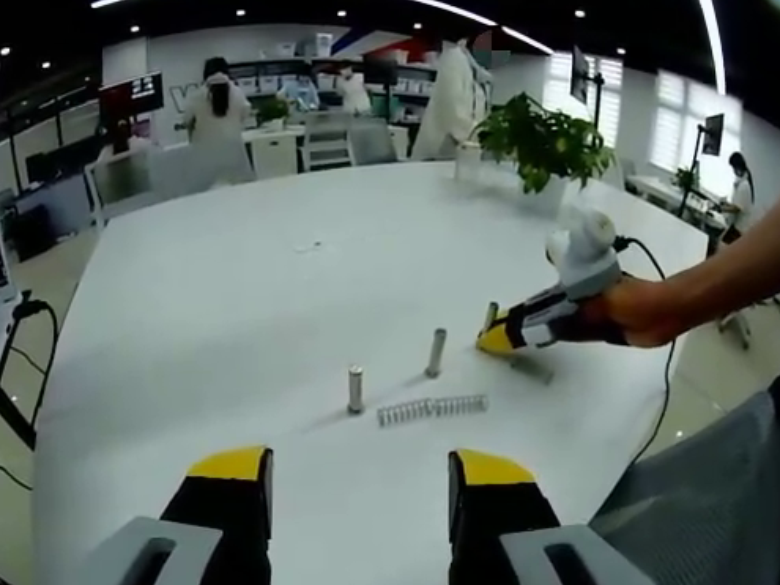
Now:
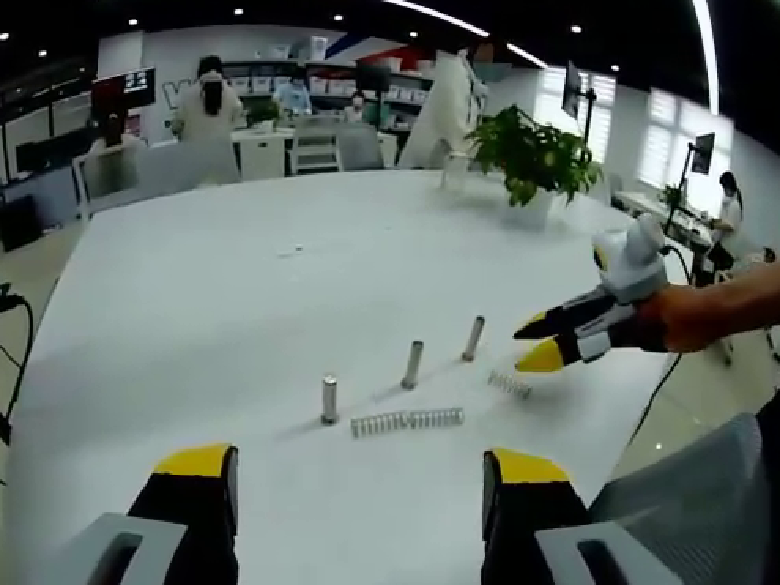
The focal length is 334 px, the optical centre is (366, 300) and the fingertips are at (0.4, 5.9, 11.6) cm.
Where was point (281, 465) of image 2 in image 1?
[309, 458]
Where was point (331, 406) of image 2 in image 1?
[357, 396]
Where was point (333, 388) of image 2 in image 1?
[358, 378]
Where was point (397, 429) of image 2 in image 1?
[422, 417]
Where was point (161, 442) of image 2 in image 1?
[187, 439]
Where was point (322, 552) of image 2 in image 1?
[351, 543]
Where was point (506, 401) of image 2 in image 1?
[530, 386]
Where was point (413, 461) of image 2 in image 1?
[439, 448]
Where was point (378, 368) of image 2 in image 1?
[402, 357]
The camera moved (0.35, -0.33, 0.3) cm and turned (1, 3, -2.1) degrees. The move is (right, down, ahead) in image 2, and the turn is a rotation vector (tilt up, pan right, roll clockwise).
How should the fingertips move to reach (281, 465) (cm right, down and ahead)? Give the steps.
Same point in image 1: (309, 458)
Lens distortion: too large to triangulate
Depth ≈ 25.2 cm
Right of the camera ≈ -7.2 cm
Down from the camera ≈ 14.0 cm
Offset = (right, down, depth) - fingertips = (-7.2, 14.0, 25.2) - (0.4, 5.9, 11.6) = (-7.6, 8.1, 13.6) cm
Between the fingers? no
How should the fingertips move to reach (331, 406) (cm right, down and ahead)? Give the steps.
Same point in image 1: (357, 396)
Lens distortion: small
Corrected for the turn = (357, 396) rotated by (-1, -3, 2.1) degrees = (336, 402)
Disparity in x = 336 - 331 = 5 px, too small to triangulate
Depth ≈ 28.1 cm
Right of the camera ≈ -3.0 cm
Down from the camera ≈ 9.3 cm
Offset = (right, down, depth) - fingertips = (-3.0, 9.3, 28.1) - (0.4, 5.9, 11.6) = (-3.4, 3.4, 16.5) cm
Between the fingers? no
